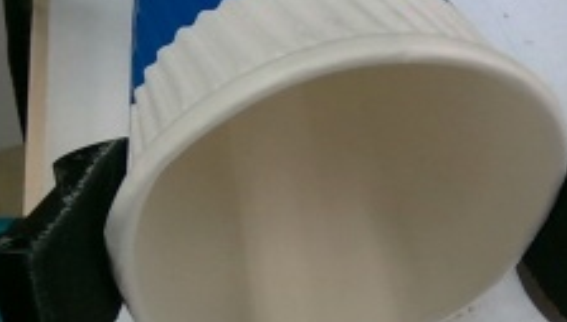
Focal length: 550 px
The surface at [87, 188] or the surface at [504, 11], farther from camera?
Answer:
The surface at [504, 11].
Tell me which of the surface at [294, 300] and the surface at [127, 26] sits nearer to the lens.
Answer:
The surface at [294, 300].
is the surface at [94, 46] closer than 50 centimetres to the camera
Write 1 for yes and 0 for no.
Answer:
1
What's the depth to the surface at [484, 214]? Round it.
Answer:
10 centimetres.
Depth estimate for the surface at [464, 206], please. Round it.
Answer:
10 centimetres.
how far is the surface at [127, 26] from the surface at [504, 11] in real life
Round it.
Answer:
26 centimetres.
